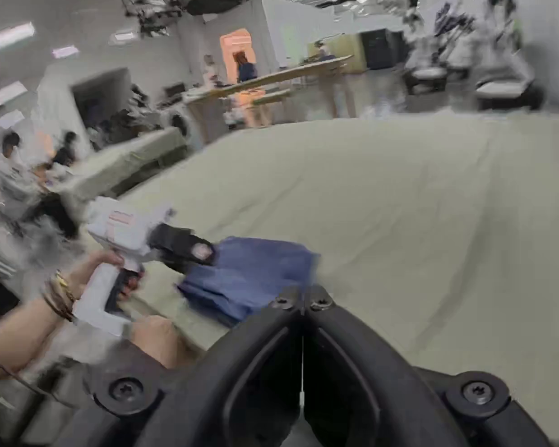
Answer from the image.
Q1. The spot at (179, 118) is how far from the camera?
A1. 109.6 inches

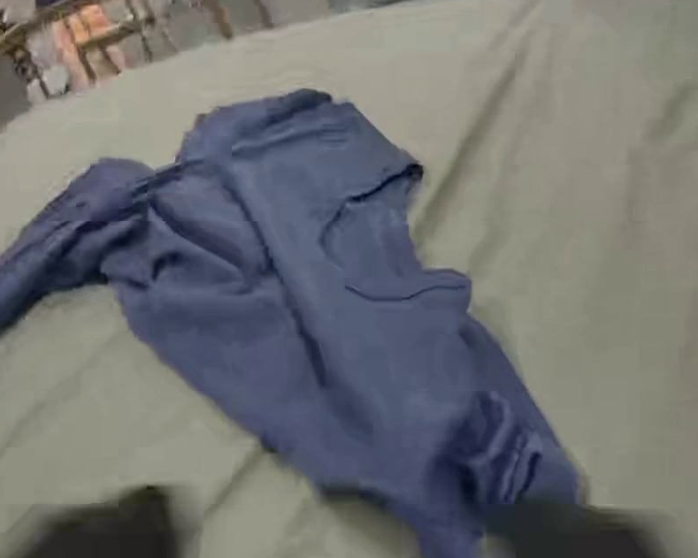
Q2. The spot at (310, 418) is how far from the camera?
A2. 10.6 inches

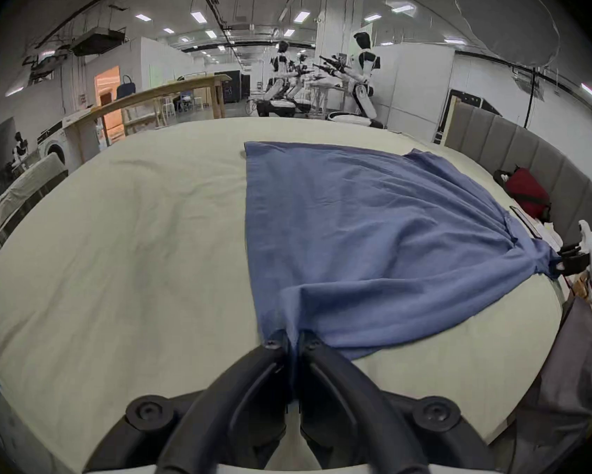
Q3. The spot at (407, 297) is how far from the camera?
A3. 6.5 inches

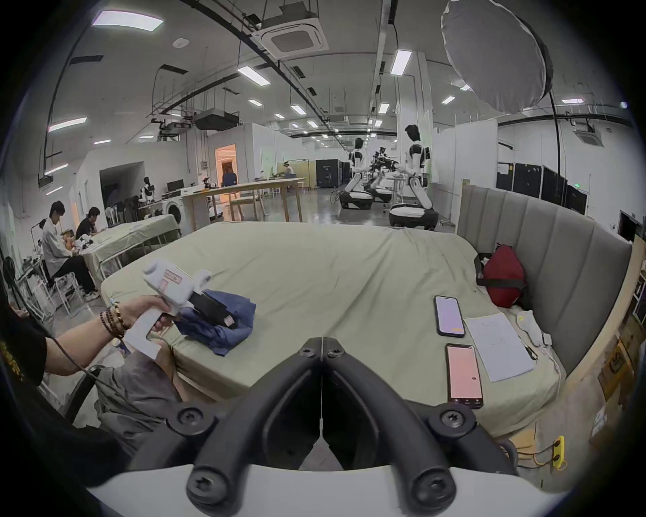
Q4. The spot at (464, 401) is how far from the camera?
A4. 8.7 inches

